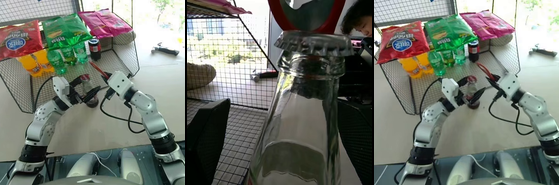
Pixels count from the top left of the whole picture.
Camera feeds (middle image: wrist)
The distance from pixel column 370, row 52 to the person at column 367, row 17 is 37 in.
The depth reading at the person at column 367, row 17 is 35 in.
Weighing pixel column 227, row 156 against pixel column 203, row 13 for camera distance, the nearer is pixel column 227, row 156.
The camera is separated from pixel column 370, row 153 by 3 in.
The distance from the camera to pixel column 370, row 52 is 5 in.
